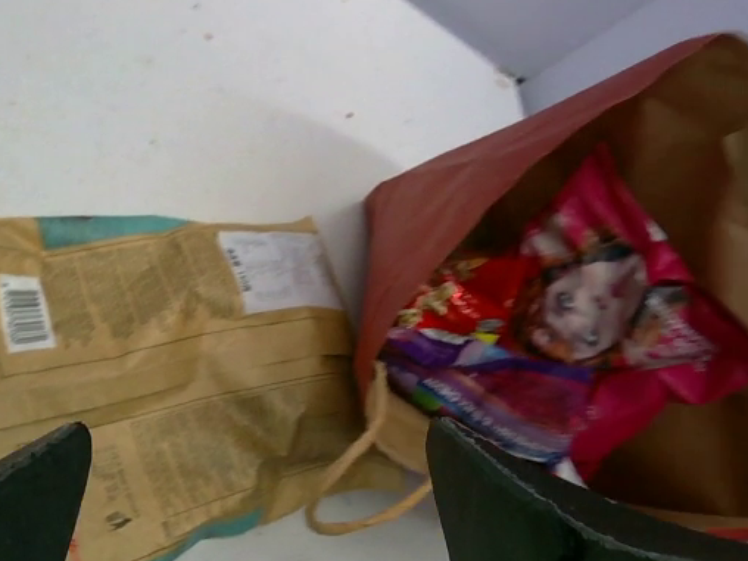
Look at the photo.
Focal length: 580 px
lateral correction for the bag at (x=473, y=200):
right 119 mm
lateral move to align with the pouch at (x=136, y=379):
left 73 mm
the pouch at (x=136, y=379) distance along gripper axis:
107 mm
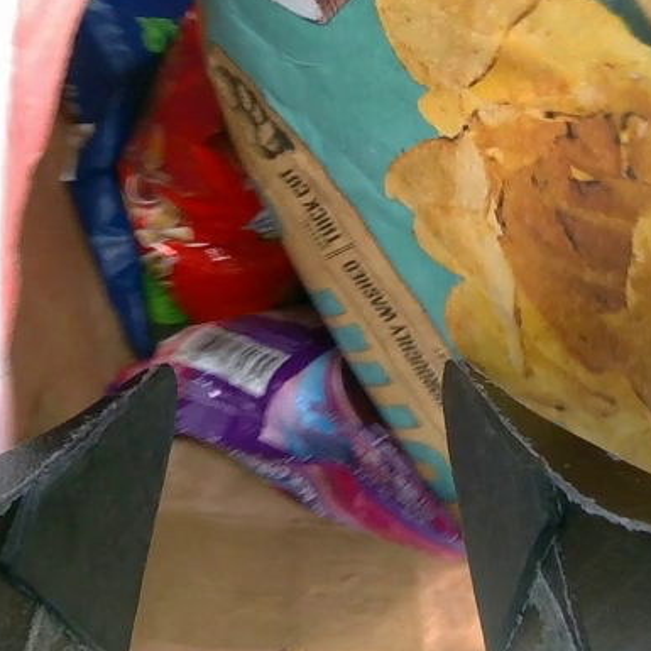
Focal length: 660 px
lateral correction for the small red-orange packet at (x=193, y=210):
left 43 mm
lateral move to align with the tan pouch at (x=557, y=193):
right 42 mm
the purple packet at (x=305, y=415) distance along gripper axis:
20 mm
